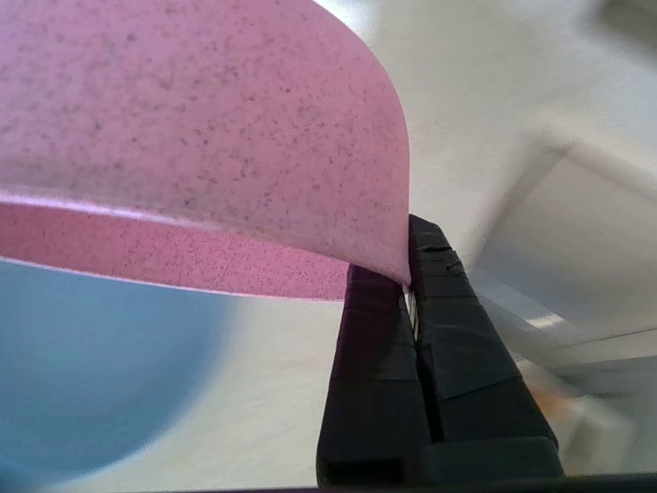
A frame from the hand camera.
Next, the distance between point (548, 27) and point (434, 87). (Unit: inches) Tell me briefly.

About 5.0 inches apart.

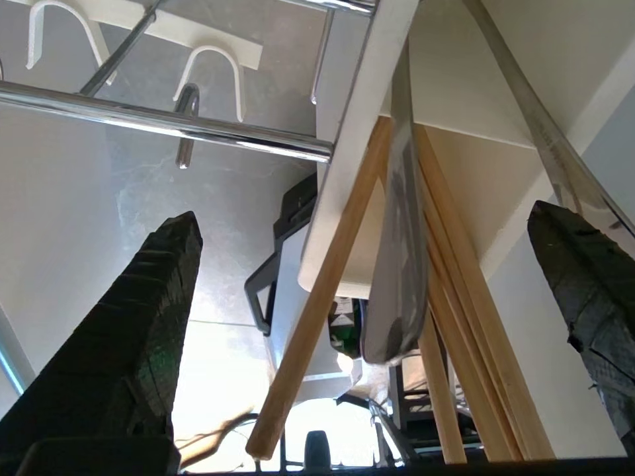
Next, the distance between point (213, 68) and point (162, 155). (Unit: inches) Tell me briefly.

About 8.2 inches apart.

